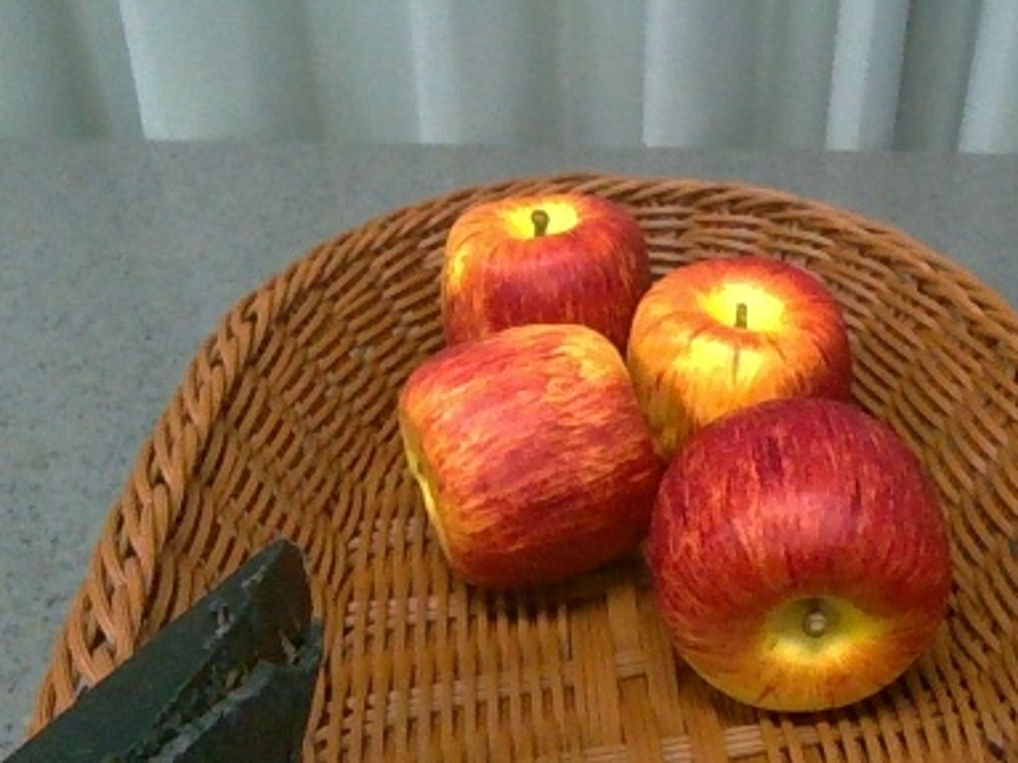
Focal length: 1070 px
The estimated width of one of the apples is 0.07 metres.
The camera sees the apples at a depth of 0.22 metres.
